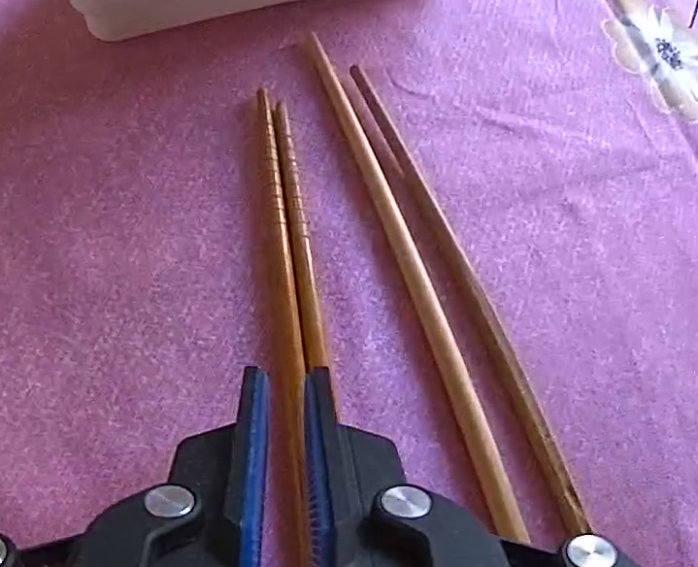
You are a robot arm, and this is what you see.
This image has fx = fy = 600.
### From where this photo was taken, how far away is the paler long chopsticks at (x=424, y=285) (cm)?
It's 16.4 cm away.

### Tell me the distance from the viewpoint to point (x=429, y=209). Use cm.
That's 17.1 cm.

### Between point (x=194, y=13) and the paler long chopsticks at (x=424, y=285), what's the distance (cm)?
They're about 10.8 cm apart.

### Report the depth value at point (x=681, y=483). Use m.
Estimated at 0.168 m.

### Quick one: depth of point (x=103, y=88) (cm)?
That's 16.3 cm.

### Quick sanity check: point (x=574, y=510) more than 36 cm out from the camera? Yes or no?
No

